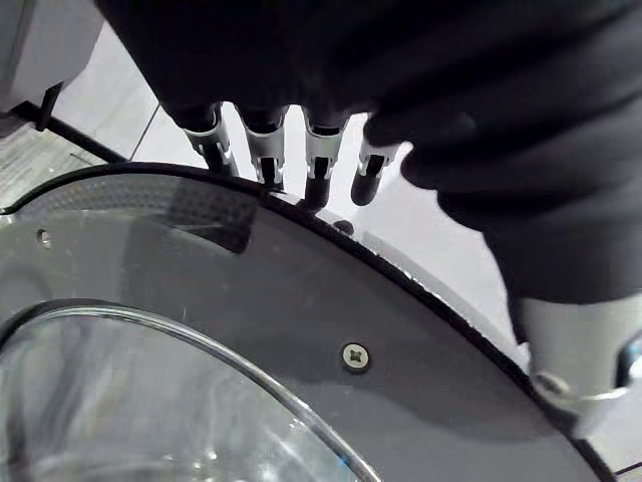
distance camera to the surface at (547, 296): 6.1 cm
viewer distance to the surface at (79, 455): 11.8 cm
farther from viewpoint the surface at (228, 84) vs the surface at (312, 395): The surface at (312, 395)
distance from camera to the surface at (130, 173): 12.4 cm
